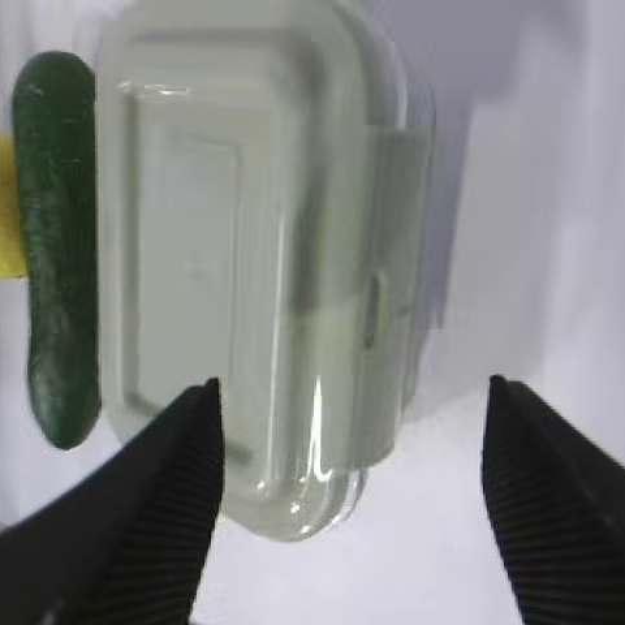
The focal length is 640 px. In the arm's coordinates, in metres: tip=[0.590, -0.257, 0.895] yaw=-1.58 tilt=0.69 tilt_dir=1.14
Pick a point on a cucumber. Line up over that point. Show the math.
Cucumber: at (54, 113)
Going straight down, the gripper lands at: (511, 339)
Gap right in the picture ≈ -0.171 m
Gap up in the picture ≈ 0.070 m
Picture right, in the arm's axes = (cos(yaw), sin(yaw)) = (cos(-1.58), sin(-1.58)) = (-0.009, -1.000)
Picture up, in the arm's axes = (-sin(yaw), cos(yaw)) = (1.000, -0.009)
Move = gap right × picture right + gap up × picture up = -0.171 × (-0.009, -1.000) + 0.070 × (1.000, -0.009) = (0.072, 0.170) m
Target = tip + move = (0.590, -0.257) + (0.072, 0.170) = (0.662, -0.087) m
Distance to move = √(0.072² + 0.170²) = 0.185 m
Lined up to begin with (within 0.02 m)? 0.185 ≥ 0.02, so no
